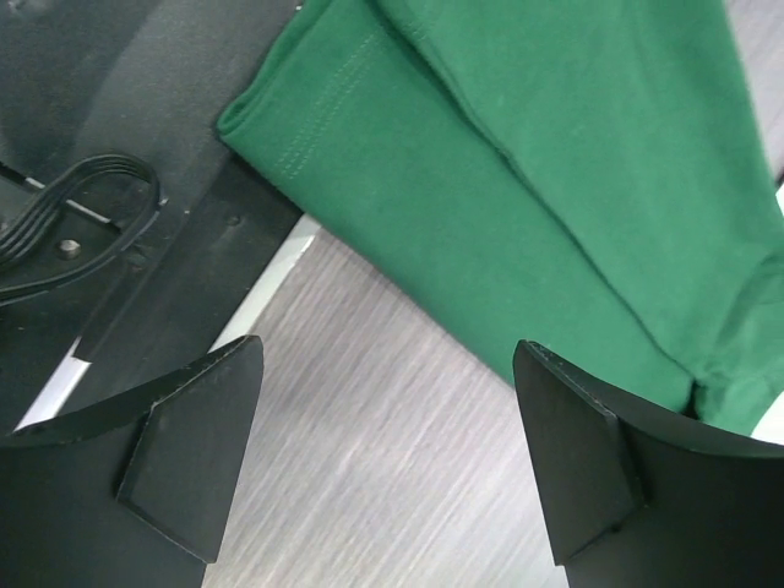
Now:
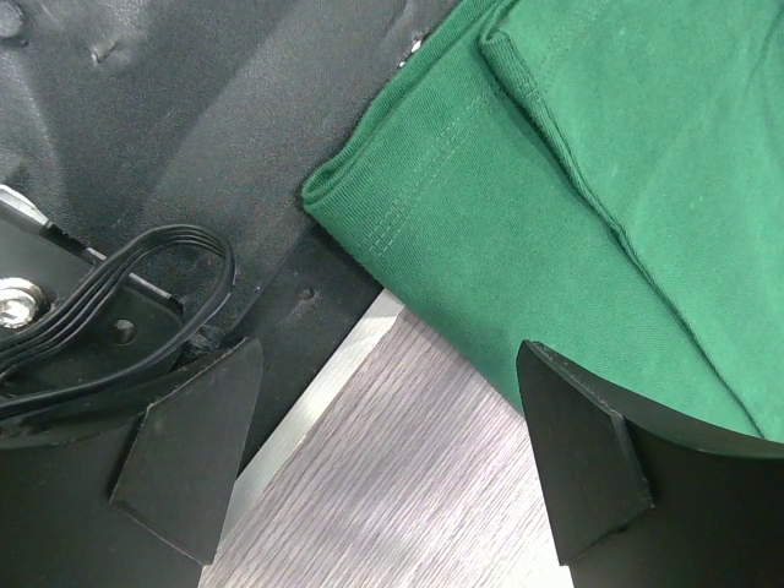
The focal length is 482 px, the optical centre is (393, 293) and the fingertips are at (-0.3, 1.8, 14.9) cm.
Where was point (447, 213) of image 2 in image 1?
[350, 141]
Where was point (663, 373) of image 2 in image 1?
[559, 282]
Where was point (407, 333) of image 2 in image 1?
[324, 250]
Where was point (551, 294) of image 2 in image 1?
[452, 213]
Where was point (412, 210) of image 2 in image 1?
[317, 138]
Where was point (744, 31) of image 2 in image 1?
out of view
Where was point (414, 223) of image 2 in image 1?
[320, 150]
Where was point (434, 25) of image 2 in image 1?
out of view
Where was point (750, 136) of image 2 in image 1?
[624, 69]
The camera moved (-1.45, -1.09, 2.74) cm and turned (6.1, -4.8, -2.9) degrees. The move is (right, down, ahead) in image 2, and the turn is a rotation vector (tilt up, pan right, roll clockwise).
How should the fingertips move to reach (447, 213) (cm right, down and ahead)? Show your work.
Match in image 1: (350, 141)
Lens distortion: small
Corrected for the turn = (350, 141) rotated by (-6.1, 4.8, 2.9) degrees = (397, 195)
Parallax in x = 397 − 447 = -50 px
Pixels from centre = 397 − 393 = 4 px
Depth = (focal length × move right − pixels from centre × move ahead) / parallax = (482 × (-1.45) − 4 × 2.74) / (-50) = (-698.9 − 10.96) / (-50) = -709.86 / (-50) = 14.2 cm
Right of the camera = (x − centre x) × depth / focal length = (447 − 393) × 14.2 / 482 = 1.6 cm
Down from the camera = (y − centre y) × depth / focal length = (213 − 293) × 14.2 / 482 = -2.4 cm
From the fingertips = (right, down, depth) − fingertips = (1.6, -2.4, 14.2) − (-0.3, 1.8, 14.9) = (1.9, -4.2, -0.7) cm
Would closing now pinch that exact spot? no
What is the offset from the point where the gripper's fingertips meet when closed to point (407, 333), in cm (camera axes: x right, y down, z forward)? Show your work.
Match in image 1: (324, 250)
Lens distortion: small
Corrected for the turn = (324, 250) rotated by (-6.1, 4.8, 2.9) degrees = (366, 299)
Parallax in x = 366 − 407 = -41 px
Pixels from centre = 366 − 393 = -27 px
Depth = (focal length × move right − pixels from centre × move ahead) / parallax = (482 × (-1.45) − (-27) × 2.74) / (-41) = (-698.9 − (-73.98)) / (-41) = -624.92 / (-41) = 15.2 cm
Right of the camera = (x − centre x) × depth / focal length = (407 − 393) × 15.2 / 482 = 0.4 cm
Down from the camera = (y − centre y) × depth / focal length = (333 − 293) × 15.2 / 482 = 1.3 cm
From the fingertips = (right, down, depth) − fingertips = (0.4, 1.3, 15.2) − (-0.3, 1.8, 14.9) = (0.7, -0.5, 0.3) cm
Would closing now pinch that exact spot? maybe
